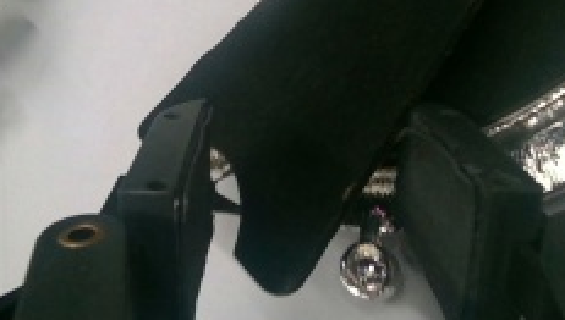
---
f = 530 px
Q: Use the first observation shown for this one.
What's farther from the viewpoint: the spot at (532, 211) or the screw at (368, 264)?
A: screw at (368, 264)
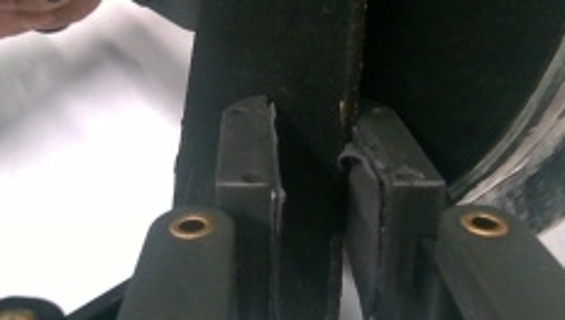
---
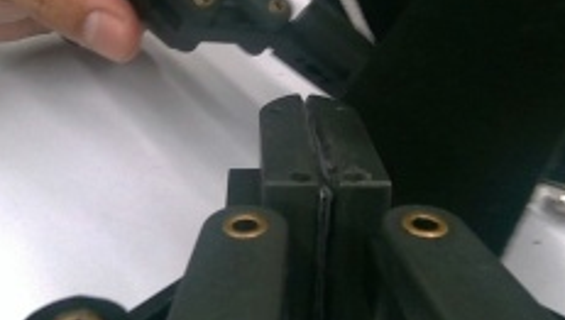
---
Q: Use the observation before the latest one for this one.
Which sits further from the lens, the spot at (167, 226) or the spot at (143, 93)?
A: spot at (143, 93)
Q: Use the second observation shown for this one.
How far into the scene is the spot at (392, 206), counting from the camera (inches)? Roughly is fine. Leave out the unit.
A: 3
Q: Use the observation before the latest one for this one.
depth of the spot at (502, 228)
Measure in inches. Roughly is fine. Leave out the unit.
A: 3
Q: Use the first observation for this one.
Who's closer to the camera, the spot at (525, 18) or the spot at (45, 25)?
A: spot at (525, 18)
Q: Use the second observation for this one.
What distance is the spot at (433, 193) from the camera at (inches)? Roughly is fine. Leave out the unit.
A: 3
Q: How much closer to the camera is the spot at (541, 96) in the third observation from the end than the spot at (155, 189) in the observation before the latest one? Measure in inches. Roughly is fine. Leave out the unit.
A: 4
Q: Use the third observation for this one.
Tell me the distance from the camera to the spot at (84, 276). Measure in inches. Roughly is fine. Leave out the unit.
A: 7
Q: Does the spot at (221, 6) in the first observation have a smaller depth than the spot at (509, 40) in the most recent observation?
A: No
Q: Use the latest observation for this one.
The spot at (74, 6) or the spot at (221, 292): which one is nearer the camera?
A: spot at (221, 292)
